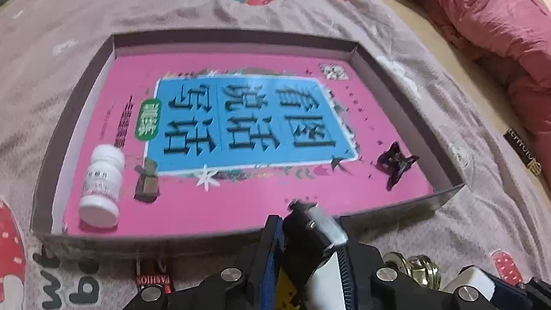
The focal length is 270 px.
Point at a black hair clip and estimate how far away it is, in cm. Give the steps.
Pixel: (394, 163)
Edge pixels: (382, 154), (403, 173)
Size in the image = sqrt((403 - 382)^2 + (173 - 154)^2) = 28 px
Real size: about 2.4 cm
Depth = focal length * real size / size in the image = 270 * 2.4 / 28 = 23.1 cm
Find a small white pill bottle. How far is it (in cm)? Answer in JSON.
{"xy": [98, 208], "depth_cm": 11.0}
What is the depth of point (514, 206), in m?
0.259
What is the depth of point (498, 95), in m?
0.532
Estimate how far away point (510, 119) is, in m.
0.470
